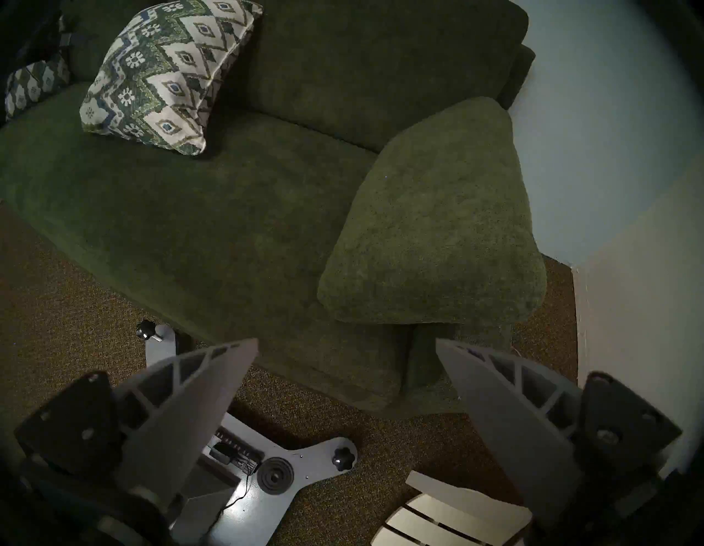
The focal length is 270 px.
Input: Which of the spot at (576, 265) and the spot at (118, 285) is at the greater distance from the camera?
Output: the spot at (576, 265)
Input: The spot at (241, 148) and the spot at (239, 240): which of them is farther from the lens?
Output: the spot at (241, 148)
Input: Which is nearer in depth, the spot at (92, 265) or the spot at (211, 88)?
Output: the spot at (92, 265)
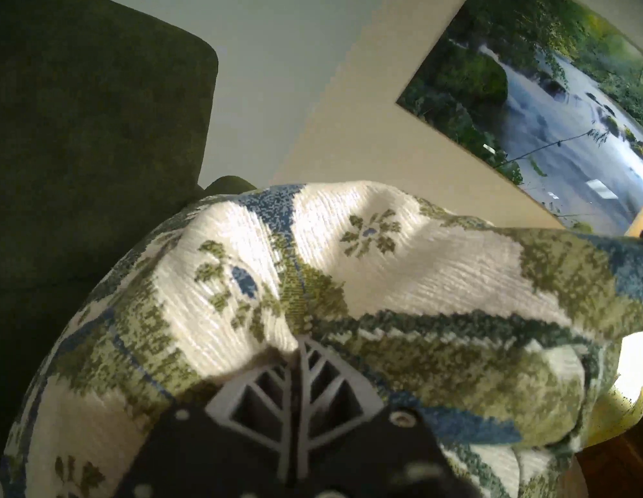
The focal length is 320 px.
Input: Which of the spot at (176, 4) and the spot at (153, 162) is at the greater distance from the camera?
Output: the spot at (176, 4)
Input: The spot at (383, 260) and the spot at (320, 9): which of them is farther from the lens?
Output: the spot at (320, 9)
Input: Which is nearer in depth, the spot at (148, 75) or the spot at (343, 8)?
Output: the spot at (148, 75)
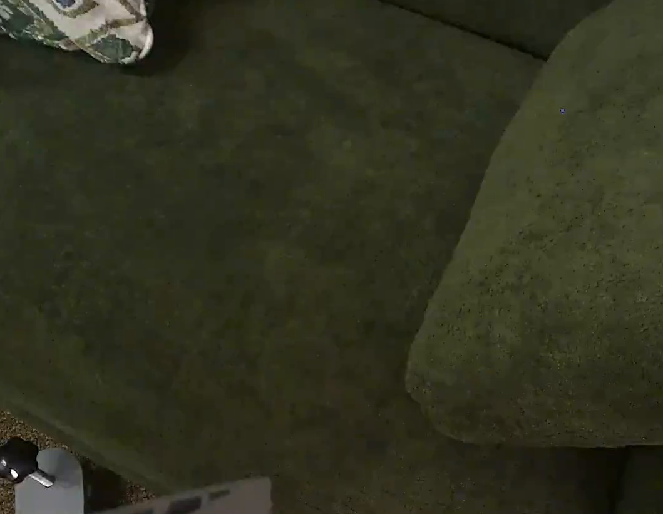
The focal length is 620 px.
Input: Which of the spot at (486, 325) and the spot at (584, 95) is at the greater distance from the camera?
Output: the spot at (584, 95)
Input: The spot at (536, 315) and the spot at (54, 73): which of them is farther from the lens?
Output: the spot at (54, 73)
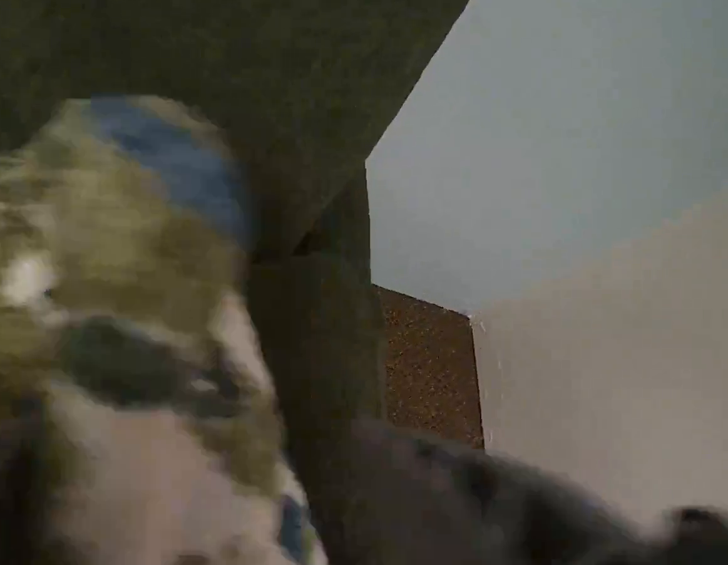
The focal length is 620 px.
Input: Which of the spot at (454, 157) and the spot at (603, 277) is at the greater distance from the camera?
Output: the spot at (603, 277)
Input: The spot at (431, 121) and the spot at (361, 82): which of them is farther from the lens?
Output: the spot at (431, 121)
